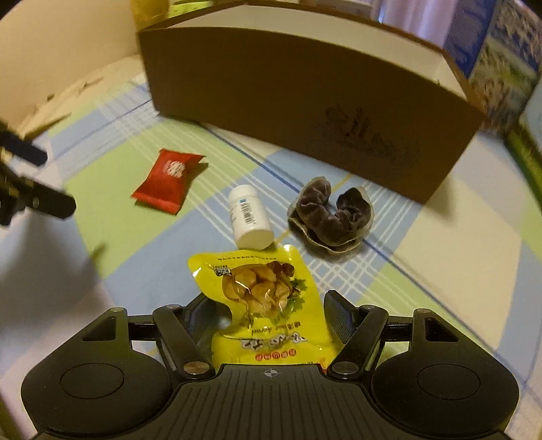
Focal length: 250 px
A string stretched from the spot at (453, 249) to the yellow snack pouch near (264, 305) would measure 185 mm.
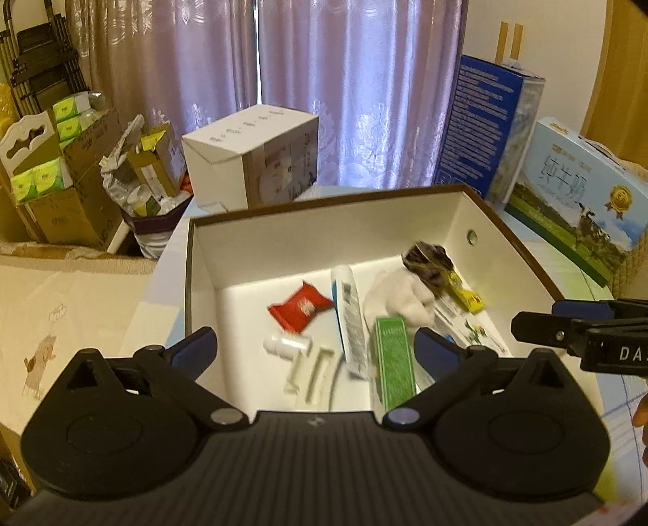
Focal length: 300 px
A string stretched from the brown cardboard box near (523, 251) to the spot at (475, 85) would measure 216 mm.
